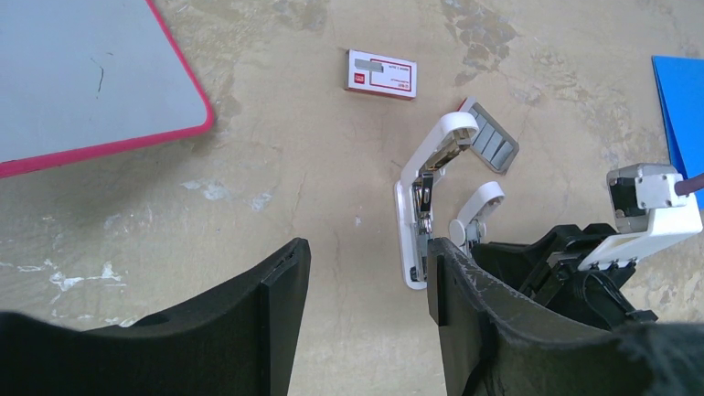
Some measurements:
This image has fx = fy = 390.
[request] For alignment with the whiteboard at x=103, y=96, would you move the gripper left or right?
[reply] Left.
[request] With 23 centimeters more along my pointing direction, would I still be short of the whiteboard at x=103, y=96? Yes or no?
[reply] No.
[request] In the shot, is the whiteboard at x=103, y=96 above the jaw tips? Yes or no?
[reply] Yes.
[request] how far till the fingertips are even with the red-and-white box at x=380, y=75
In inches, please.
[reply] About 9.5 inches.
